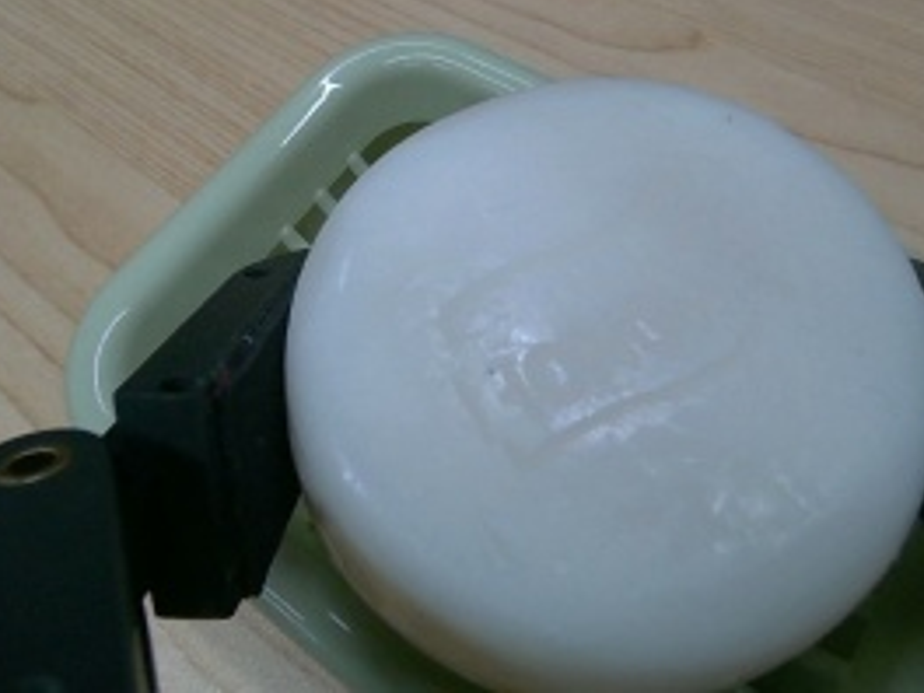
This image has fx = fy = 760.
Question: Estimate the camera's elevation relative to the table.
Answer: Roughly 12.6 cm

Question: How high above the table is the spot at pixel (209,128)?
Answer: Roughly 0.0 cm

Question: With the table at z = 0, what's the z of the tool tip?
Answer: Roughly 2.3 cm

